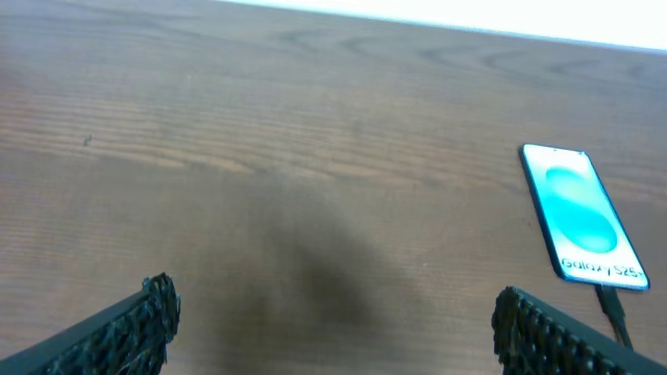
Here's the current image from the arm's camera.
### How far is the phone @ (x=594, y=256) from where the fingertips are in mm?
Approximately 292 mm

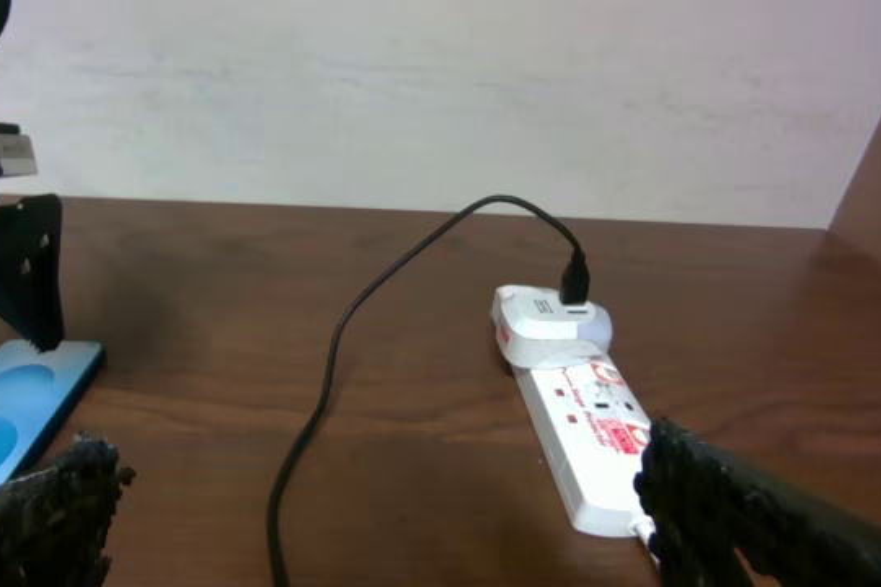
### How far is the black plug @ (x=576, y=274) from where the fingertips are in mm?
Approximately 278 mm

